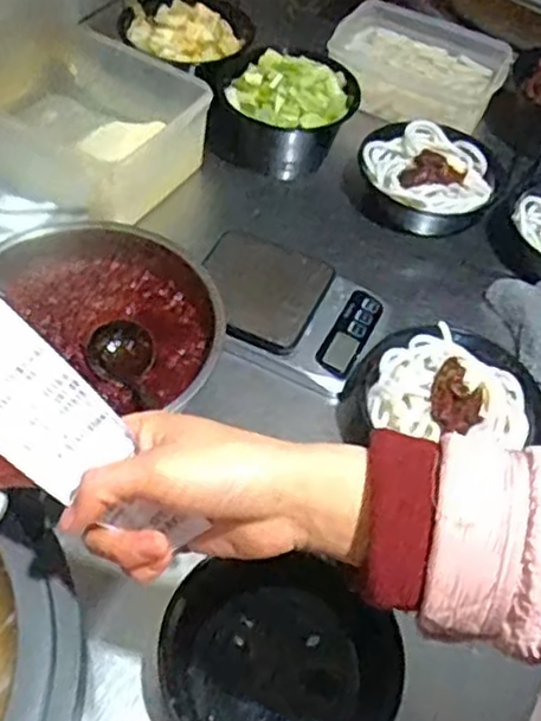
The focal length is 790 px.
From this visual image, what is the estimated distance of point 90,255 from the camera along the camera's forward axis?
0.782m

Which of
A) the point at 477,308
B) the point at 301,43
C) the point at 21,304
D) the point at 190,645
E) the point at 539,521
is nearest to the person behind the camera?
the point at 539,521

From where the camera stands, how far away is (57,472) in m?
0.396

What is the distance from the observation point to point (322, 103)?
3.107 ft

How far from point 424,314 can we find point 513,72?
1.477ft

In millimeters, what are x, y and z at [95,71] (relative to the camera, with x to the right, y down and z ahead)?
(-221, -364, 974)

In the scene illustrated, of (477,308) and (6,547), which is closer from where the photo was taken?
(6,547)

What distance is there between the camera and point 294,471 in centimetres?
38.0

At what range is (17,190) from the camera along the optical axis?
3.002 feet

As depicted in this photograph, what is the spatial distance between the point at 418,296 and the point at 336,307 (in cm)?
10.6

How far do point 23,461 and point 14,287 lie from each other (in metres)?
0.371

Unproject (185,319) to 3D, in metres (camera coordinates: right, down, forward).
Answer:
(-0.081, -0.040, 0.751)

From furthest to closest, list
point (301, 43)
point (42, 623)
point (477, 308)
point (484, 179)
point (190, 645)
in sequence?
1. point (301, 43)
2. point (484, 179)
3. point (477, 308)
4. point (190, 645)
5. point (42, 623)

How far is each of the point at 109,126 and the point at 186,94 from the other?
0.423ft

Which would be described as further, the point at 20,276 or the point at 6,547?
the point at 20,276

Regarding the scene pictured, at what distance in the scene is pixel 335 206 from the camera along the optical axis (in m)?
0.966

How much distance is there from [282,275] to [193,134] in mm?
209

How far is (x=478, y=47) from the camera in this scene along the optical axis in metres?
1.113

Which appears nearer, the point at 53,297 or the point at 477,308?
the point at 53,297

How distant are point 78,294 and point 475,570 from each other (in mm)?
507

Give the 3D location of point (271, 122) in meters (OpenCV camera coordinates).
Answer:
(0.001, -0.278, 0.907)

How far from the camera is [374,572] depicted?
377 millimetres

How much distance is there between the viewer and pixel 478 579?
1.203ft
